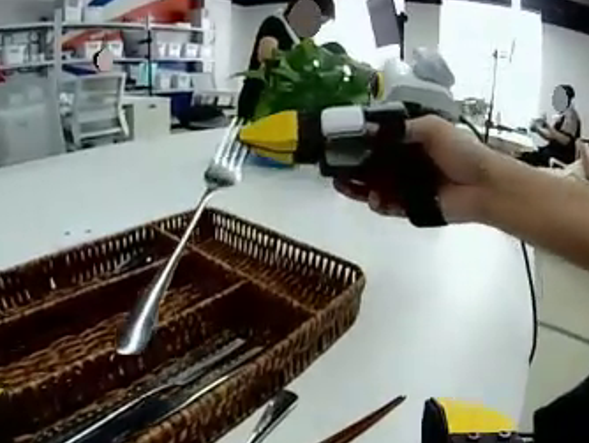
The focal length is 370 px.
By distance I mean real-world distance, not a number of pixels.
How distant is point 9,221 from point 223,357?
47.2 cm

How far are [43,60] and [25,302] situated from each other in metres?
4.36

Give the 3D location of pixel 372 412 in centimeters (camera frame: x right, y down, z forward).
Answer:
(6.8, 14.8, 26.3)

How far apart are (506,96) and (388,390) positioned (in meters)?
4.36

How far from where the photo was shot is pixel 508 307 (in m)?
0.42

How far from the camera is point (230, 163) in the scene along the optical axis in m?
0.28

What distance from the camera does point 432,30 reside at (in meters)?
4.03

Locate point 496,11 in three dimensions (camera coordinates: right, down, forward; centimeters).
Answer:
(258.5, -243.3, 350.6)

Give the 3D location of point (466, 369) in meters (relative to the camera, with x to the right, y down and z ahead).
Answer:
(0.174, 0.142, 0.318)

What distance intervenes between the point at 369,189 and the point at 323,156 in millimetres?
47

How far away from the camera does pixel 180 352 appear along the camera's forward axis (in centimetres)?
30.2

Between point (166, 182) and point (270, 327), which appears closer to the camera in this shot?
point (270, 327)

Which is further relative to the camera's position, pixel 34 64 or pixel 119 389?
pixel 34 64

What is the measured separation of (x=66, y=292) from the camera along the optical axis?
0.35 m

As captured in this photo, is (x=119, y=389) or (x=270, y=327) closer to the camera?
(x=119, y=389)

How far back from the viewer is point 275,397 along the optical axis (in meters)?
0.27

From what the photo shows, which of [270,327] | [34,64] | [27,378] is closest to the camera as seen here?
[27,378]

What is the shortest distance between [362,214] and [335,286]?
0.29 meters

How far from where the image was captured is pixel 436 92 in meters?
0.27

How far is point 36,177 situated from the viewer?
718 millimetres

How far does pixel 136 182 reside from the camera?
2.446 ft

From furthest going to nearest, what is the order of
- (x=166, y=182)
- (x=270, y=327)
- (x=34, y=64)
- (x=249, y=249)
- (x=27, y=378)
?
(x=34, y=64), (x=166, y=182), (x=249, y=249), (x=270, y=327), (x=27, y=378)
